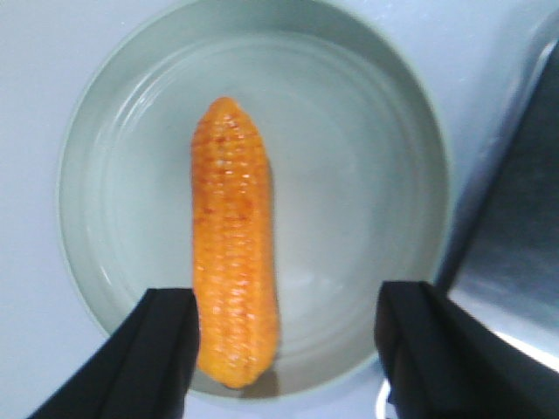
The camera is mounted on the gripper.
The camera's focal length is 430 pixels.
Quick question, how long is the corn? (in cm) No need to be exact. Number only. 13
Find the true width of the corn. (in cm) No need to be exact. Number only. 4
